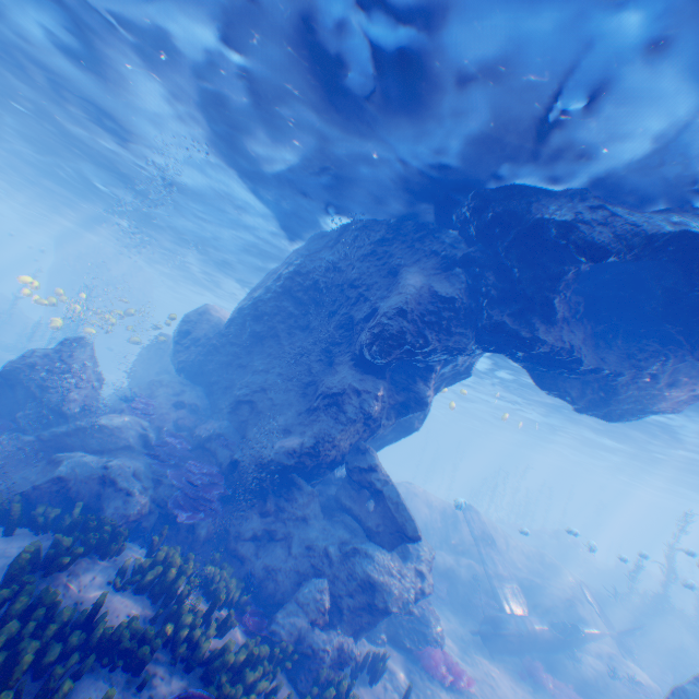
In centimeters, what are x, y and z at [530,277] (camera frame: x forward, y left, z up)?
(888, -459, 182)

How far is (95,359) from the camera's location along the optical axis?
43.7ft

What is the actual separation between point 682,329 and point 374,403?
7904 mm

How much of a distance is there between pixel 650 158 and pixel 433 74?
14.1ft

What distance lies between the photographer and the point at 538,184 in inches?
313

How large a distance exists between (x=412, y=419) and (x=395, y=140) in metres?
10.2

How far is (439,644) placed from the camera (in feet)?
38.2

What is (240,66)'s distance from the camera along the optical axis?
8109 millimetres

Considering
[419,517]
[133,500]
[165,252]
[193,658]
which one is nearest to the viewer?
[193,658]

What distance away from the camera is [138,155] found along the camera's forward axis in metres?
14.6

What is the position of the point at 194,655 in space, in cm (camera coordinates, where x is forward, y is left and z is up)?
(609, 269, -534)

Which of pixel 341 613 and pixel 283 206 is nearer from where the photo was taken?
pixel 341 613

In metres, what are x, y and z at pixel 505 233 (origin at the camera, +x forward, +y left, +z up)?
(8.77, -3.91, 2.92)

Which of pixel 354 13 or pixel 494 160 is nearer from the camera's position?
pixel 354 13

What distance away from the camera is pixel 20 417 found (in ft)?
36.0

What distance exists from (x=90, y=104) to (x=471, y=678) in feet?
75.2

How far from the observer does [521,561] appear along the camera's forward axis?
22672 mm

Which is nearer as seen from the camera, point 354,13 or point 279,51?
point 354,13

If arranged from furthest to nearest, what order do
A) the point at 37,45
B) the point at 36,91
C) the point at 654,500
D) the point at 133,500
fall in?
the point at 654,500, the point at 36,91, the point at 37,45, the point at 133,500

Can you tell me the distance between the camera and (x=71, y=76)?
11.2 m

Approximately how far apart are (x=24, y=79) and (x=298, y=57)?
39.9 feet

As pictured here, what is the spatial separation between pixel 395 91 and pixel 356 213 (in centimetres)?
507

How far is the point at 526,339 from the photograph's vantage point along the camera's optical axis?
941cm
